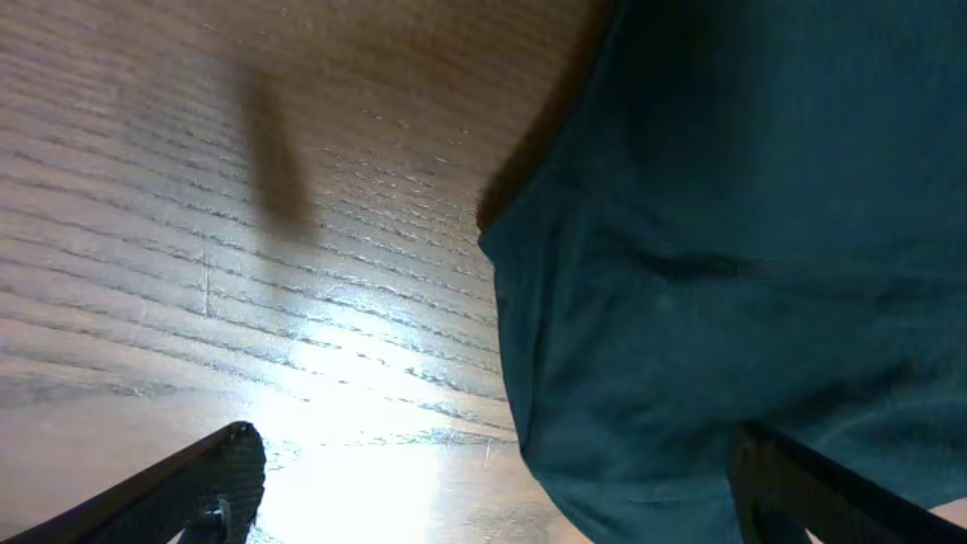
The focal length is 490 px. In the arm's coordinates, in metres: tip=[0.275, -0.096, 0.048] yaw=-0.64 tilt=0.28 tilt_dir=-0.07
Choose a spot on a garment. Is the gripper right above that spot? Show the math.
Garment: at (722, 244)
Where the gripper would land: (438, 323)
Error right in the image ≈ 0.095 m
Error up in the image ≈ 0.021 m
Image right, in the arm's axes = (cos(yaw), sin(yaw)) = (cos(-0.64), sin(-0.64)) = (0.802, -0.597)
Image up, in the arm's axes = (-sin(yaw), cos(yaw)) = (0.597, 0.802)
Move = error right × image right + error up × image up = 0.095 × (0.802, -0.597) + 0.021 × (0.597, 0.802) = (0.089, -0.040) m
Goal = tip + move = (0.275, -0.096) + (0.089, -0.040) = (0.364, -0.136) m
Length of the move = √(0.089² + (-0.040)²) = 0.098 m
Lined up (within 0.02 m)? 0.098 ≥ 0.02, so no
